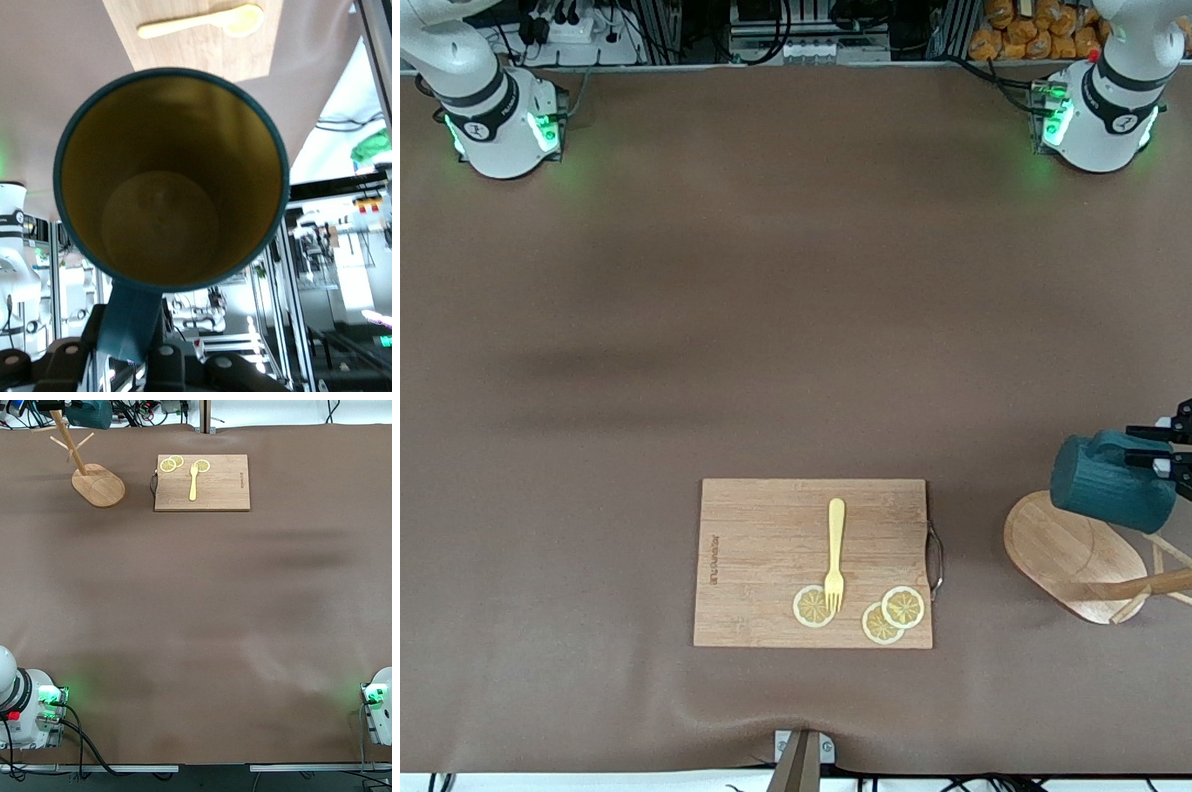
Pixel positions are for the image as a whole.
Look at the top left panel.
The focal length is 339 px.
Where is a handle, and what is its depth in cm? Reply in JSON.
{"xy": [128, 322], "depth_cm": 12.3}
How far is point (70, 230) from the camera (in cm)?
11.7
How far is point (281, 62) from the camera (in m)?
0.623
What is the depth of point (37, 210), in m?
1.553
